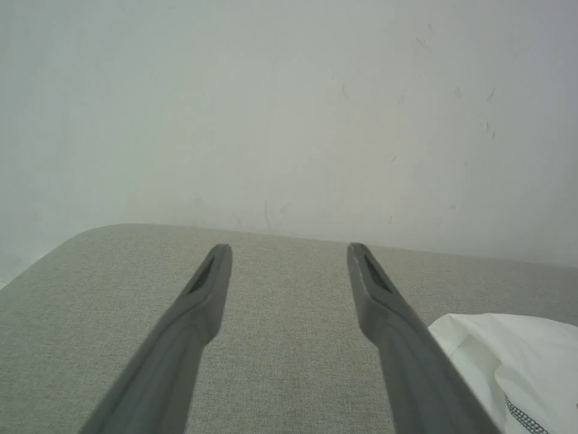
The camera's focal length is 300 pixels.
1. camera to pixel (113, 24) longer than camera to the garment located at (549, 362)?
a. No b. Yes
b.
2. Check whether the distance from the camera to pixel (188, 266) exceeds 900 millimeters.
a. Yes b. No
b.
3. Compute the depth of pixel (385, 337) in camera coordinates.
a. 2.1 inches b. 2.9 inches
b.
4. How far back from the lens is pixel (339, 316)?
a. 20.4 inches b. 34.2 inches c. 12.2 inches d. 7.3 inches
c.
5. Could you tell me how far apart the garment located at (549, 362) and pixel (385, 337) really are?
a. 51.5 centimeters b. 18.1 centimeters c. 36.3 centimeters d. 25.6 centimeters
d.
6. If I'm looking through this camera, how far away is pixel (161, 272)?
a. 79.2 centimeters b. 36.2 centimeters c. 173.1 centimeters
b.
